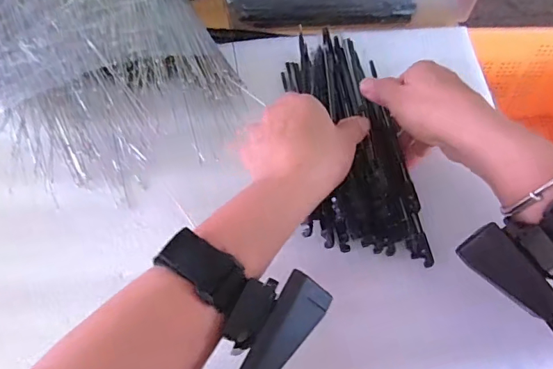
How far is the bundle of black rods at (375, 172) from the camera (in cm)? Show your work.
Endpoints: (324, 30), (380, 253)
Real size ≈ 20.4 cm
Apparent size = √((380 - 324)² + (253 - 30)²) = 230 px
Focal length ≈ 460 px
Depth = focal length × real size / apparent size = 460 × 20.4 / 230 = 40.8 cm
